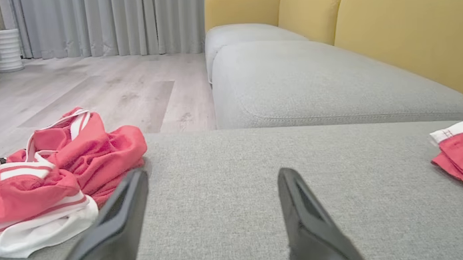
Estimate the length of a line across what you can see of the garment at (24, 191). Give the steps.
Real size ≈ 8.4 cm
Edge pixels: (8, 157), (51, 245)
Size in pixels = sqrt((51 - 8)^2 + (245 - 157)^2) = 98 px
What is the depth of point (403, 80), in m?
0.808
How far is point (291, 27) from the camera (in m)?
2.309
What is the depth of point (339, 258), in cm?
7.2
